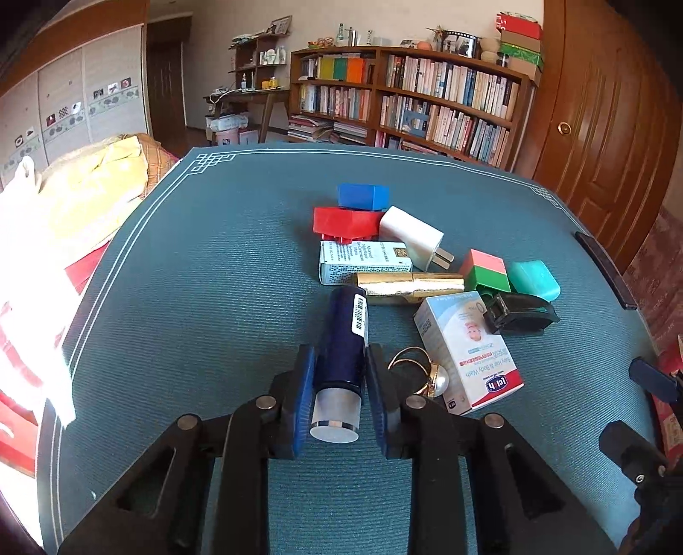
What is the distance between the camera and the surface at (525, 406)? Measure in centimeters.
13.2cm
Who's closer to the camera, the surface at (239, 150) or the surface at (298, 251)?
The surface at (298, 251)
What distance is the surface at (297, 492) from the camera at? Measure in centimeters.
9.9cm
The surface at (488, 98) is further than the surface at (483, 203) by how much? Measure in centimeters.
52.9cm
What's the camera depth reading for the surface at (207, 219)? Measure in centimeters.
23.8cm
